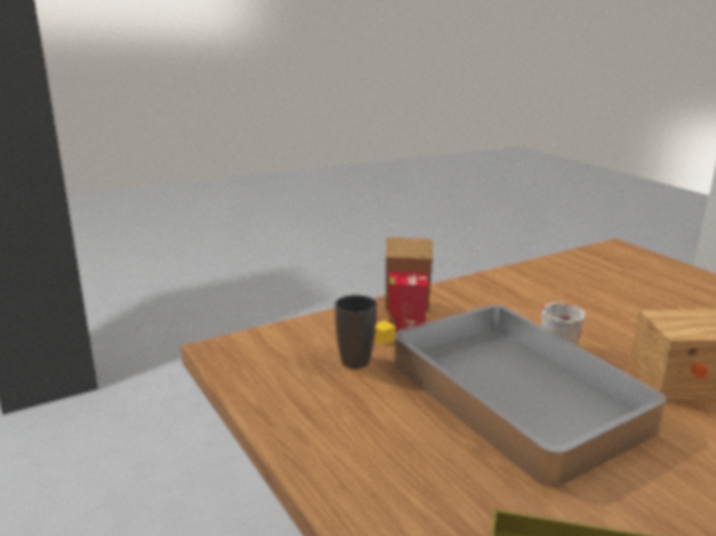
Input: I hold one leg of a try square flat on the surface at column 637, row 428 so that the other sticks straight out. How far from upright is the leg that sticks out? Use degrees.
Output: 89
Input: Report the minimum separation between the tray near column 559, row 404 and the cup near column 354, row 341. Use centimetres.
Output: 2.4
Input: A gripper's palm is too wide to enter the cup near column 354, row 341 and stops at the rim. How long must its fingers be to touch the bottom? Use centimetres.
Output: 7.9
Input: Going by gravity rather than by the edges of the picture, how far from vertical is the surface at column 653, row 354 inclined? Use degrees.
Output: 0
